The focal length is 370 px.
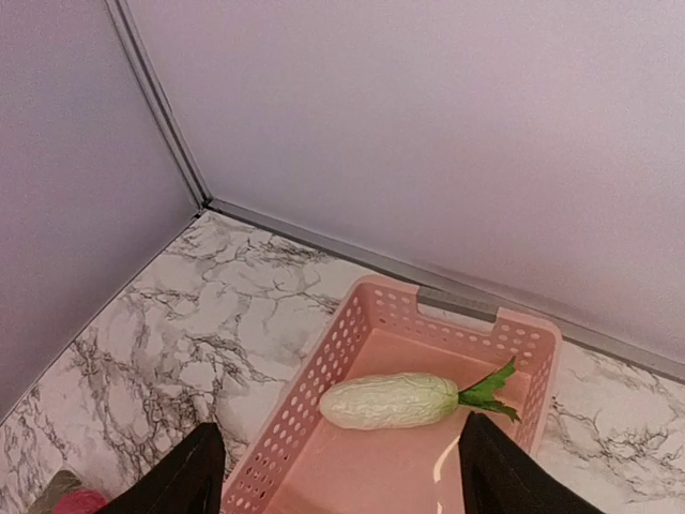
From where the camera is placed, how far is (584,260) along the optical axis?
317 mm

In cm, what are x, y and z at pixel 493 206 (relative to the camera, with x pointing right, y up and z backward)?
(16.3, 4.9, -35.3)

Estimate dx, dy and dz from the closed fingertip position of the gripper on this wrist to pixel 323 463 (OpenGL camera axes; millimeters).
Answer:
(-13, -153, -228)

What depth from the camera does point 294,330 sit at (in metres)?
0.448

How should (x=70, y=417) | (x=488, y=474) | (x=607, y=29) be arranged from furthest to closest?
(x=70, y=417) > (x=607, y=29) > (x=488, y=474)

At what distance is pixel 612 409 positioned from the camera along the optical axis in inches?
11.14

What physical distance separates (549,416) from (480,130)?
28.8 cm

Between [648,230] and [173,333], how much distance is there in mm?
579

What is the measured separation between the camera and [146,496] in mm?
56

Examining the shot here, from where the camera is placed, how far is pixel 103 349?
0.486 metres

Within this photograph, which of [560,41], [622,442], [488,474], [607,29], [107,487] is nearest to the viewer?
[488,474]

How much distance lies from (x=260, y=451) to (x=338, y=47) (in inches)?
15.15

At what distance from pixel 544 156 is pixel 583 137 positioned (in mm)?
43

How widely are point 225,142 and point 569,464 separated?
0.641 meters

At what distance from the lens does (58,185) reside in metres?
0.497

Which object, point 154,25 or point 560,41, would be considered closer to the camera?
point 560,41

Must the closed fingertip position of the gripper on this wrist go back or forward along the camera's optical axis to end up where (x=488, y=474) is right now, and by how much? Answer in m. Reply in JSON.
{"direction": "back", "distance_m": 0.019}

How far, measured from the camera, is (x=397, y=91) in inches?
13.09

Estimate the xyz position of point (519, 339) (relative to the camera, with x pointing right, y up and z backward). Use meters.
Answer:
(0.174, -0.081, -0.312)

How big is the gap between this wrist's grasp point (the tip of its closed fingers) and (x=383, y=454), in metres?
0.267

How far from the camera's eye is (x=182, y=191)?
721 mm

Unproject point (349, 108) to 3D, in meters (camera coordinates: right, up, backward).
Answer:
(0.016, 0.159, -0.383)

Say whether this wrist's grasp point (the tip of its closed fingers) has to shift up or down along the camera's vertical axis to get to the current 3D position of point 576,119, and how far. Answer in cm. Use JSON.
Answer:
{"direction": "up", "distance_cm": 16.0}

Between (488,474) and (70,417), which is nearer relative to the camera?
(488,474)

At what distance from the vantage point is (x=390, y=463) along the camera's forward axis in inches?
12.17

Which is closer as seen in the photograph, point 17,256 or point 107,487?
point 107,487

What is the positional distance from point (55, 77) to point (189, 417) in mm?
559
